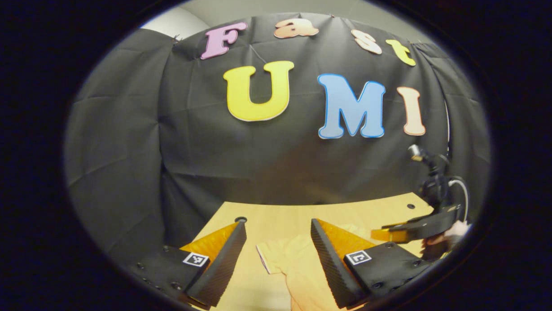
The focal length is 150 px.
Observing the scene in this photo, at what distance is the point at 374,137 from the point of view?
0.566 m

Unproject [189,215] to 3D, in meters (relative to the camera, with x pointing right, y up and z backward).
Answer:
(-0.587, -0.454, -0.759)

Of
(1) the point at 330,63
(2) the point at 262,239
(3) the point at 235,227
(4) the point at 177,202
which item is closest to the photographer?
(3) the point at 235,227

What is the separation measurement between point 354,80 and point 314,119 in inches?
12.53

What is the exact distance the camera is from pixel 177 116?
640mm

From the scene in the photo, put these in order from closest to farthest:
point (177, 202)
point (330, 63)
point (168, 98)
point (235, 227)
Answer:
point (235, 227)
point (330, 63)
point (168, 98)
point (177, 202)

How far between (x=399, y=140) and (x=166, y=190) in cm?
140.1

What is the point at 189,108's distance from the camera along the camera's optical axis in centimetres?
62.6

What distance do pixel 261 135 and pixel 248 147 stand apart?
0.087 metres

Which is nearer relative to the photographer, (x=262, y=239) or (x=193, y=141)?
(x=262, y=239)

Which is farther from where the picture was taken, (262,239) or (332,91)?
(332,91)

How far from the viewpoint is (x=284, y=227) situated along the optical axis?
51.6 centimetres

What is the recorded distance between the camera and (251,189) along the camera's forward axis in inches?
26.78

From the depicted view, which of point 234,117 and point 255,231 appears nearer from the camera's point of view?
point 255,231

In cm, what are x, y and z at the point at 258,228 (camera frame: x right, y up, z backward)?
(-7.3, -33.7, -51.4)

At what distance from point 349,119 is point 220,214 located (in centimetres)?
77.8

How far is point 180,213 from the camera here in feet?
2.464

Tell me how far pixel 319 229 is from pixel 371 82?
76.9 centimetres

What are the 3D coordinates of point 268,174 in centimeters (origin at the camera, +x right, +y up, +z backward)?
(-3.4, -9.7, -65.4)

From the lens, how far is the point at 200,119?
2.073ft

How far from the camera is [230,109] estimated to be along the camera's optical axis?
611mm

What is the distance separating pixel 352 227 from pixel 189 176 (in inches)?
33.81

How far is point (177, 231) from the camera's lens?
0.698m
